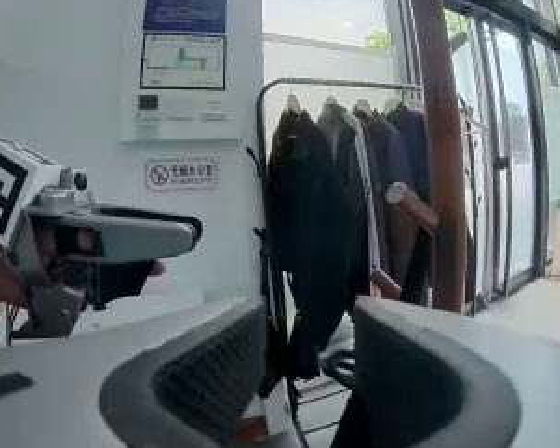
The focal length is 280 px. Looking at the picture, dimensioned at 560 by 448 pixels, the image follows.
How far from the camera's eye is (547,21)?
1.703 meters

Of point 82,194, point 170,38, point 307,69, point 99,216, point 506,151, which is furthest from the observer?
point 506,151

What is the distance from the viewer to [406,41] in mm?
1334

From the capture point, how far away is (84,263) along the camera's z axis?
0.231 metres

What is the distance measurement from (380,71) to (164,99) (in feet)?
3.989

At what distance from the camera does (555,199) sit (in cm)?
211.5

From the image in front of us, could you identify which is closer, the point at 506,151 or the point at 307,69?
the point at 307,69

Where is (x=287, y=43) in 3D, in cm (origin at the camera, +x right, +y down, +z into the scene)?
(2.2, -91.8, 124.6)

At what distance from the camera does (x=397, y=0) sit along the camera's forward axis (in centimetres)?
127.8

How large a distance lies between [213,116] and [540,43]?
3484 mm

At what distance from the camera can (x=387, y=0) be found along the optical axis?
1330 millimetres

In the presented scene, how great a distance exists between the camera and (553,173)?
80.87 inches

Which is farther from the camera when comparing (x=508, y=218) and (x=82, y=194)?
(x=508, y=218)

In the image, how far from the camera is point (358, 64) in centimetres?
136.3

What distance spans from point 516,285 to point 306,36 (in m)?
2.631

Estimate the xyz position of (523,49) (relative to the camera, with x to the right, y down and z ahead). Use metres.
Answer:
(2.271, -1.532, 1.701)

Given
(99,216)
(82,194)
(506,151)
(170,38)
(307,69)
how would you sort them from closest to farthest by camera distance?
(99,216) < (82,194) < (170,38) < (307,69) < (506,151)

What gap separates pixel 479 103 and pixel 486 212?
82.9 centimetres

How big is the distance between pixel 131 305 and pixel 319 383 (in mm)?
969

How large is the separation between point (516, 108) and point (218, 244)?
2.526 m

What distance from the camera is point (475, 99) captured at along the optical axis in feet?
5.327

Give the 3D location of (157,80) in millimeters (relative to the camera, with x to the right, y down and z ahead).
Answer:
(-429, -466, 839)

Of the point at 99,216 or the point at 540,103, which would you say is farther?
the point at 540,103
